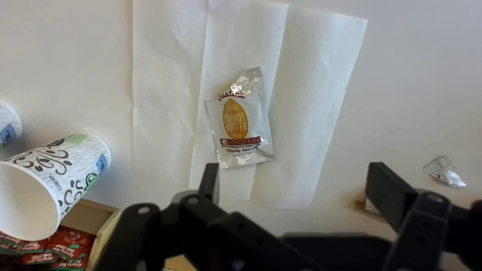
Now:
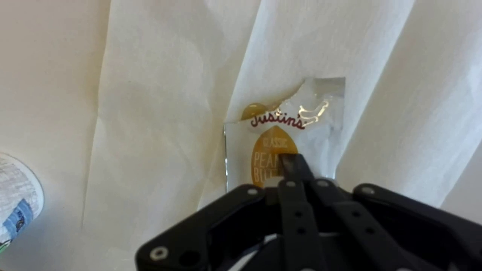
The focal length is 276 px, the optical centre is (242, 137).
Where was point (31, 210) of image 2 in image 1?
[106, 160]
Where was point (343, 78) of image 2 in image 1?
[259, 67]
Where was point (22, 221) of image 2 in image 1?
[103, 165]
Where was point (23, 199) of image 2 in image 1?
[102, 154]
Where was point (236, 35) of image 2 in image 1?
[197, 54]
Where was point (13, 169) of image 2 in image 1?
[94, 139]
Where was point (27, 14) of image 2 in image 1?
[94, 57]
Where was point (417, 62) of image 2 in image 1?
[293, 55]
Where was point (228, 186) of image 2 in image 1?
[207, 136]
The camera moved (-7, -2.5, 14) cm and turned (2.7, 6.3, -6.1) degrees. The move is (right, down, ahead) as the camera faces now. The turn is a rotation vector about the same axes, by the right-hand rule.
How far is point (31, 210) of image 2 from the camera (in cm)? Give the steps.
Match in image 1: (106, 160)
Lens distortion: small
Without the rotation = (106, 160) rotated by (-2.7, -6.3, 6.1) degrees = (63, 158)
Disparity in y = 158 - 210 = -52 px
Pixels from centre = 158 - 137 = 21 px
Depth = (focal length × move down - pixels from centre × move ahead) / disparity = (276 × (-2.5) - 21 × 14) / (-52) = (-690 - 294) / (-52) = -984 / (-52) = 18.9 cm
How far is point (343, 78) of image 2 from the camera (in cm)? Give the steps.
Match in image 1: (259, 67)
Lens distortion: small
Without the rotation = (259, 67) rotated by (-2.7, -6.3, 6.1) degrees = (235, 81)
Disparity in x = 235 - 343 = -108 px
Pixels from centre = 235 - 242 = -7 px
Depth = (focal length × move right - pixels from centre × move ahead) / disparity = (276 × (-7) - (-7) × 14) / (-108) = (-1932 - (-98)) / (-108) = -1834 / (-108) = 17.0 cm
